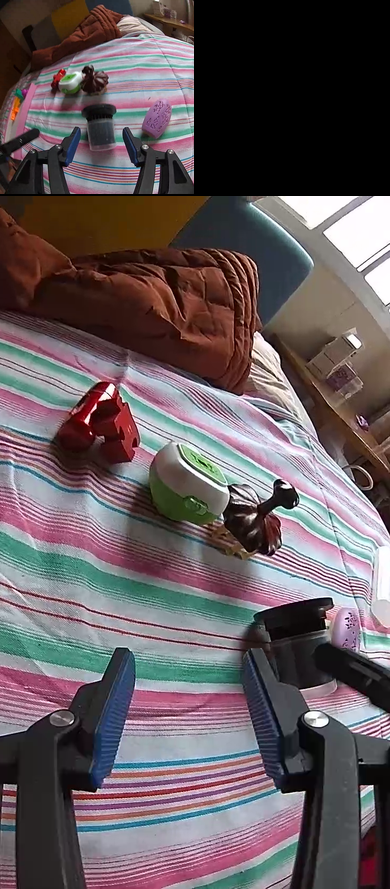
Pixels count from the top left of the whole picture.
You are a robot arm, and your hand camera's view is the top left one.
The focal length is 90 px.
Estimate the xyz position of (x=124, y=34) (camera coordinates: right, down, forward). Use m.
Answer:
(0.127, -0.301, 0.349)

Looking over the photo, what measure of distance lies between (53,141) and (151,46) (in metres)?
0.41

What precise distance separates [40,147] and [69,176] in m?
0.11

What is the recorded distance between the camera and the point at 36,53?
0.36m

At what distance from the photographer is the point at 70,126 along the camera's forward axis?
18.5 centimetres

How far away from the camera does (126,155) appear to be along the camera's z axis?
0.12 metres

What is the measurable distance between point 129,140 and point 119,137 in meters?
0.06

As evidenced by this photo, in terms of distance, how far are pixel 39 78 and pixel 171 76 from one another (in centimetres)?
47.9

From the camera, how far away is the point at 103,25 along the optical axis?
320 millimetres

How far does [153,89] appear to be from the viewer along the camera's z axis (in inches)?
6.64

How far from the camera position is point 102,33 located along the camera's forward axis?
320mm

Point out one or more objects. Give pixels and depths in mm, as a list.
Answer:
- purple oval case [157,119]: 113 mm
- brown quilt [87,36]: 339 mm
- wide black cap [99,110]: 127 mm

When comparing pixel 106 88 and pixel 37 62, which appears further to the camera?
pixel 37 62

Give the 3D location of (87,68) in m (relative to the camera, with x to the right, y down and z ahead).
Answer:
(-0.017, -0.053, 0.167)

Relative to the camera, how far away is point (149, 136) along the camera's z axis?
12.5cm

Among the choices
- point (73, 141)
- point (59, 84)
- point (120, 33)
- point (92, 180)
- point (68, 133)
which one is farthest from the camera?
point (120, 33)

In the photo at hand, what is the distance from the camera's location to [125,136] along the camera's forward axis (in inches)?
3.97

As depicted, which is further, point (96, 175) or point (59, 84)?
point (59, 84)
